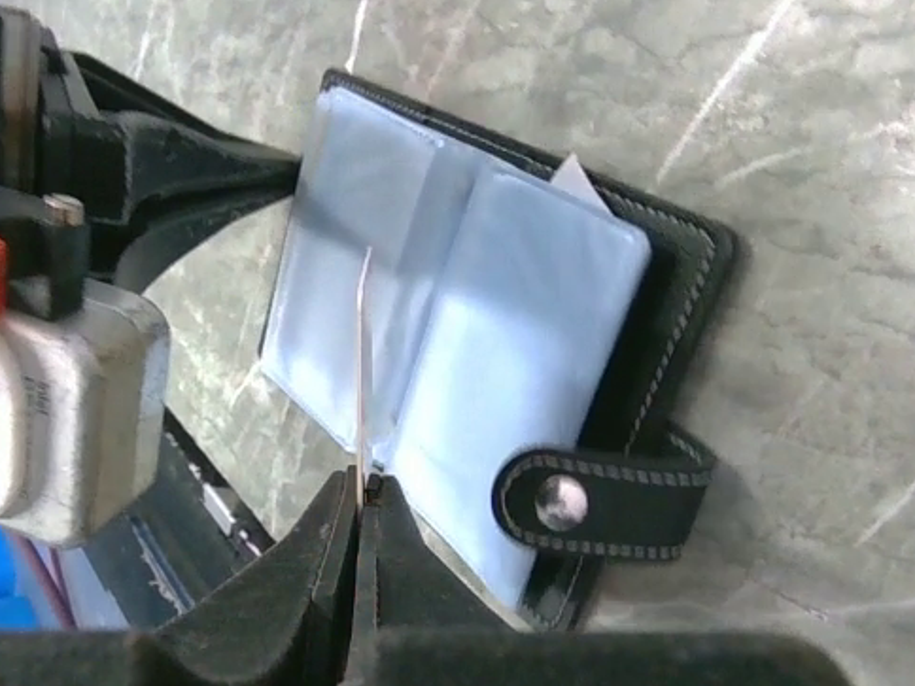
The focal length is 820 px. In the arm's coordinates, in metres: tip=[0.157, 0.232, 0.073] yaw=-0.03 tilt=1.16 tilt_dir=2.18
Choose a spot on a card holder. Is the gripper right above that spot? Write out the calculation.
Card holder: pixel (638, 465)
Spot straight below the gripper: (572, 464)
Offset right in the picture ≈ 0.022 m
Offset up in the picture ≈ 0.003 m
Picture right, in the arm's axes = (cos(yaw), sin(yaw)) = (cos(-0.03), sin(-0.03)) = (1.000, -0.030)
Picture up, in the arm's axes = (-sin(yaw), cos(yaw)) = (0.030, 1.000)
Move = offset right × picture right + offset up × picture up = 0.022 × (1.000, -0.030) + 0.003 × (0.030, 1.000) = (0.022, 0.002) m
New position = tip + move = (0.157, 0.232) + (0.022, 0.002) = (0.179, 0.234) m
Length of the move = √(0.022² + 0.002²) = 0.022 m
Lined up (within 0.02 m)? 0.022 ≥ 0.02, so no
